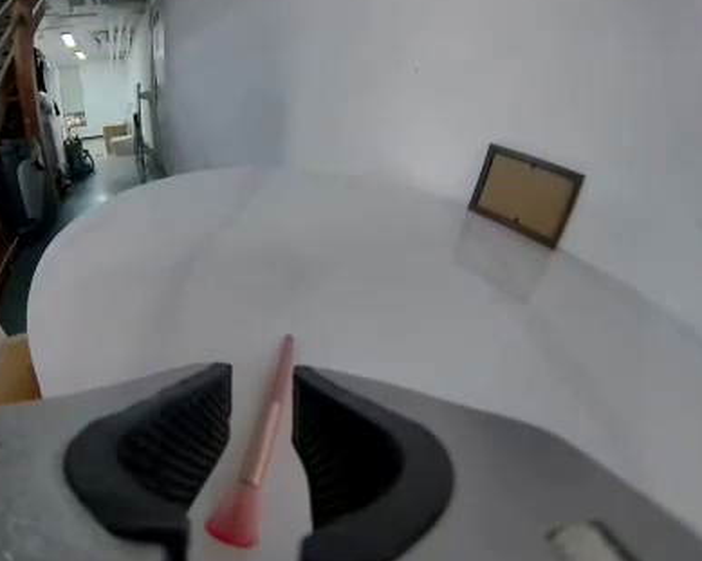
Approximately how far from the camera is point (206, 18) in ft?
3.036

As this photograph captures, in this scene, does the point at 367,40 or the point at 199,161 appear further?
the point at 199,161

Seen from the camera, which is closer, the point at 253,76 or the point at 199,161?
the point at 253,76

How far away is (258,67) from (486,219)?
925 millimetres

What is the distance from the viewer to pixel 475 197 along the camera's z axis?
0.474 metres

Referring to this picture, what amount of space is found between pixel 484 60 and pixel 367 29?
28.9 cm

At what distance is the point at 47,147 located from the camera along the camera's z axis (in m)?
1.364

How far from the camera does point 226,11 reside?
79.0 centimetres

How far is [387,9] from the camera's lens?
0.431 meters

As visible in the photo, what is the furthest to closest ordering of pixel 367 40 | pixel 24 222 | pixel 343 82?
1. pixel 24 222
2. pixel 343 82
3. pixel 367 40

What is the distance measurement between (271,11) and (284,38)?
0.501 ft

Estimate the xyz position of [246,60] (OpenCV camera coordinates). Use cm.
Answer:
(-36.8, -88.8, 81.7)

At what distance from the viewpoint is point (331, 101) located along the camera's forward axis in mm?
632

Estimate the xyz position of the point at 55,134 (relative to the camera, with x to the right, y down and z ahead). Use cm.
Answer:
(-313.3, -152.5, 151.3)

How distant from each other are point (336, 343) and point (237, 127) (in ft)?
4.101

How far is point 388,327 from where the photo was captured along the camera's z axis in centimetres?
16.2

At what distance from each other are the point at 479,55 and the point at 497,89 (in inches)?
2.71

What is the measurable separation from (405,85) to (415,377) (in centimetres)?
56.4

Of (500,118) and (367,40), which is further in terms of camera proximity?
(367,40)

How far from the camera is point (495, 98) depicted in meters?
0.399

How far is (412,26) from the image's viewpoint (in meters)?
0.420

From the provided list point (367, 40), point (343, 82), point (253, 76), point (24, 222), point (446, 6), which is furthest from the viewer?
point (24, 222)

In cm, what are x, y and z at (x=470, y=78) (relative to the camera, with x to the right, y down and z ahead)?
(23.3, -33.5, 40.8)
